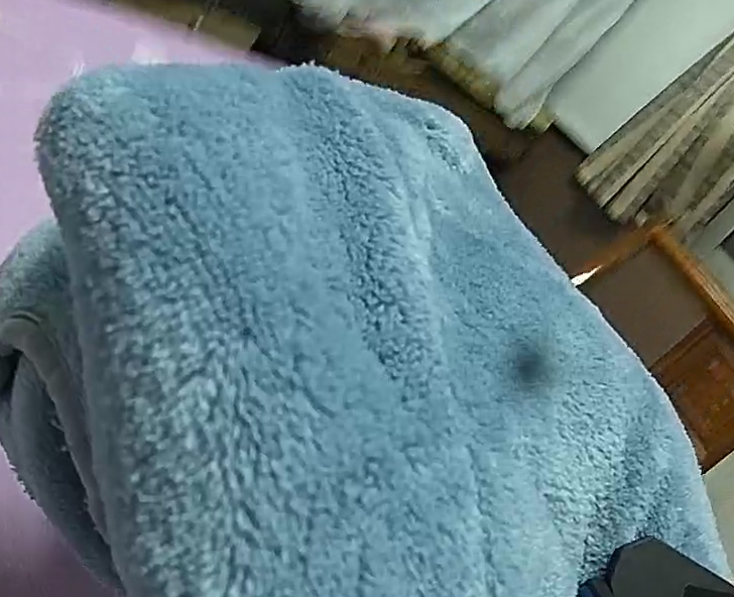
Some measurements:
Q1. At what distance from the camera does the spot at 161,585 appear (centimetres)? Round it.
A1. approx. 6 centimetres

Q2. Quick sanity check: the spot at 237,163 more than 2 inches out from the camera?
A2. yes

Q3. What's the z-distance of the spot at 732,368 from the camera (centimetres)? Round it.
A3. approx. 81 centimetres

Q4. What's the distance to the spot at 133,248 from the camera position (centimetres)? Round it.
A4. approx. 7 centimetres

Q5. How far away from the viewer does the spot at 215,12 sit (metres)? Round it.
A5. approx. 1.23 metres

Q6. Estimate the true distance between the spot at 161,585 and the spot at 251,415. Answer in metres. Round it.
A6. approx. 0.02 metres

